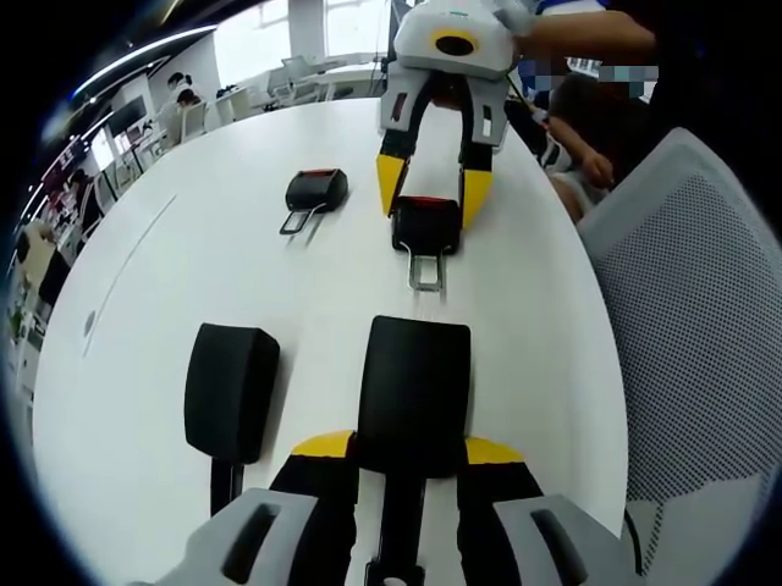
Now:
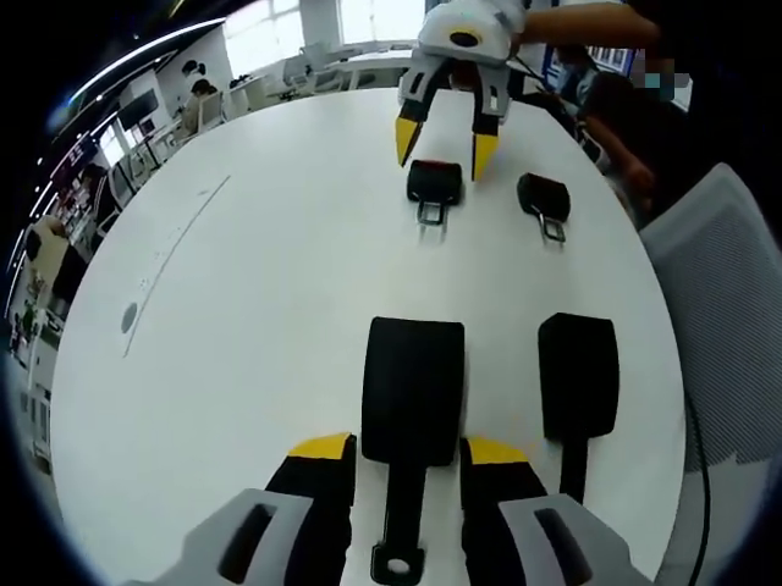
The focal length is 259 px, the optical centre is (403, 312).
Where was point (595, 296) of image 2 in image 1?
[484, 292]
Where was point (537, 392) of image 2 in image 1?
hidden
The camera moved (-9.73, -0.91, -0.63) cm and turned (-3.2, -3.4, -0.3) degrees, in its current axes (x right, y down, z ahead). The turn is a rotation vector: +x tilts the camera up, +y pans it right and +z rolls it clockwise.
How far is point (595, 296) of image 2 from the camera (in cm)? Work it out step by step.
Same point in image 1: (484, 292)
Lens distortion: too large to triangulate
Depth ~ 17.7 cm
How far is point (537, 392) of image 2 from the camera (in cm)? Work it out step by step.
Same point in image 1: hidden, so can't triangulate
Depth ~ 14.6 cm
